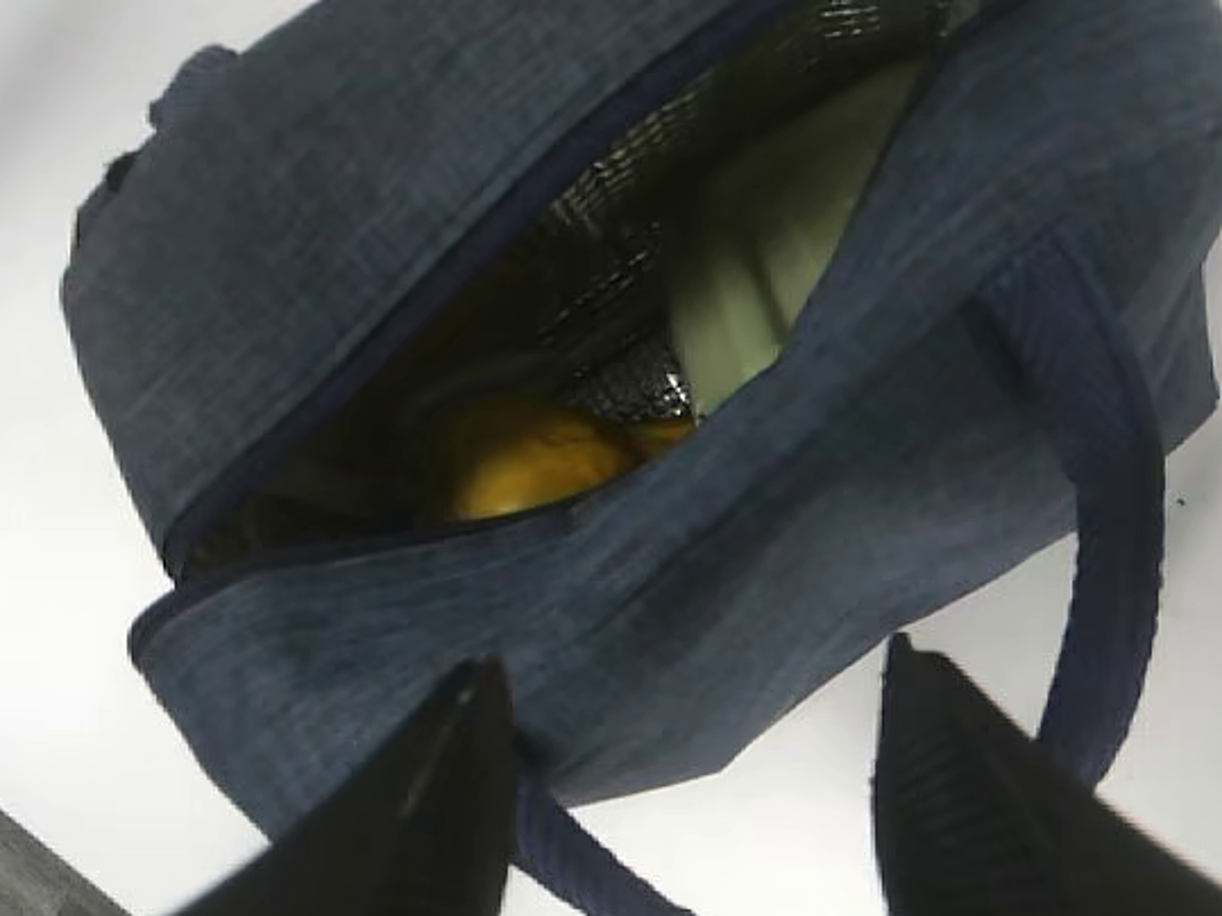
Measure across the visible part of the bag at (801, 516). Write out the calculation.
Actual span ≈ 18.8 cm
Endpoints: (143, 516), (1161, 516)
Apparent span = 1161 - 143 = 1018 px
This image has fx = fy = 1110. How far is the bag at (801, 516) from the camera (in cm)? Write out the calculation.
Distance from the camera = focal length * actual span / apparent span = 1110 * 18.8 / 1018 = 20.5 cm
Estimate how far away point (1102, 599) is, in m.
0.177
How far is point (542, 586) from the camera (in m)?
0.170
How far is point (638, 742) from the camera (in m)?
0.185
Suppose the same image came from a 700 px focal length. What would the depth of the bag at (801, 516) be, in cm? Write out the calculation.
Distance from the camera = focal length * actual span / apparent span = 700 * 18.8 / 1018 = 12.9 cm
